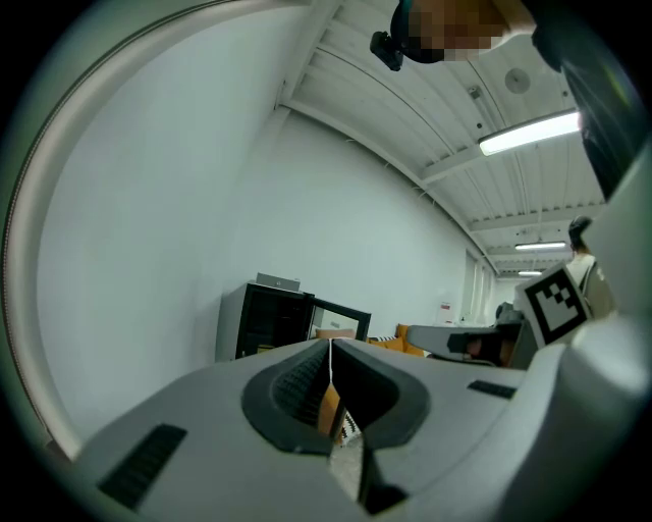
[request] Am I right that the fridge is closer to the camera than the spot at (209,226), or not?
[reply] no
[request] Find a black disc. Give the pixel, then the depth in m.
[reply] black disc not found
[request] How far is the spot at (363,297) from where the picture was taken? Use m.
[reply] around 1.348 m
